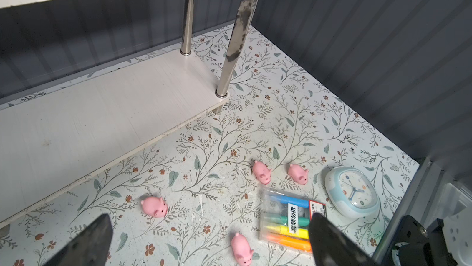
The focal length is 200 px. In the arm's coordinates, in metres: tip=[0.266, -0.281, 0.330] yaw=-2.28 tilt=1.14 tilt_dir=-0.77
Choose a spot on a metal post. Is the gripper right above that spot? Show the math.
Metal post: at (189, 4)
Spot straight below the gripper: (184, 265)
Gap right in the image ≈ -0.026 m (measured parallel to the ground, though from here the point appears right of the landing spot)
Gap up in the image ≈ 0.425 m
Image right, in the arm's axes = (cos(yaw), sin(yaw)) = (cos(-2.28), sin(-2.28)) = (-0.651, -0.759)
Image up, in the arm's axes = (-sin(yaw), cos(yaw)) = (0.759, -0.651)
Move = gap right * image right + gap up * image up = -0.026 * (-0.651, -0.759) + 0.425 * (0.759, -0.651) = (0.340, -0.257) m
Goal = tip + move = (0.266, -0.281) + (0.340, -0.257) = (0.606, -0.538) m
Length of the move = sqrt(0.340^2 + (-0.257)^2) = 0.426 m
Lined up (within 0.02 m)? 0.426 >= 0.02, so no
